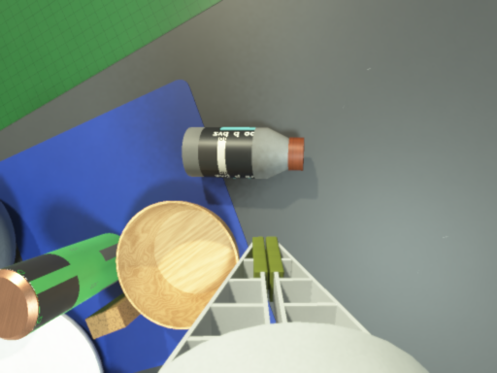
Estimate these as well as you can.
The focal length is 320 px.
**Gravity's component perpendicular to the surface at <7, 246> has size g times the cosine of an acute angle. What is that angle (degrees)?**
71

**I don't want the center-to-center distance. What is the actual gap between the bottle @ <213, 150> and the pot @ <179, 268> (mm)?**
25

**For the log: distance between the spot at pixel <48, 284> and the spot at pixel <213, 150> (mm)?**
164

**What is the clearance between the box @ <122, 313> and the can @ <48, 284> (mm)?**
16

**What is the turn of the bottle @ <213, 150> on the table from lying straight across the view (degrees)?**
1

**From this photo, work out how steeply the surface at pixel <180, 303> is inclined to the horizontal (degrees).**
72

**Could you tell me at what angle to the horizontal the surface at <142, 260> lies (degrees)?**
72

